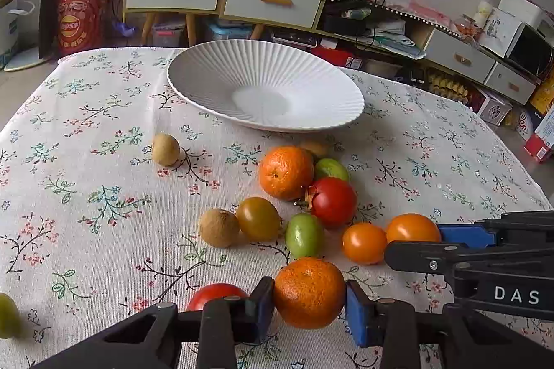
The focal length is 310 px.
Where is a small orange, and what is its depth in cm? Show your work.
Pixel: (310, 289)
Edge pixels: (309, 257), (309, 329)
Apparent size = 329 - 257 = 72 px
Physical size ≈ 3.4 cm
Depth = focal length · physical size / apparent size = 310 · 3.4 / 72 = 14.6 cm
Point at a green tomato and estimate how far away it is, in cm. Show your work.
Pixel: (305, 234)
Edge pixels: (285, 236), (324, 236)
Apparent size = 324 - 285 = 39 px
Physical size ≈ 2.6 cm
Depth = focal length · physical size / apparent size = 310 · 2.6 / 39 = 20.7 cm
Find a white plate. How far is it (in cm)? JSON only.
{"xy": [263, 85], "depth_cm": 34.7}
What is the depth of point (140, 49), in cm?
35.9
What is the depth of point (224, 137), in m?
0.28
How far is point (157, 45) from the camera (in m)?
1.02
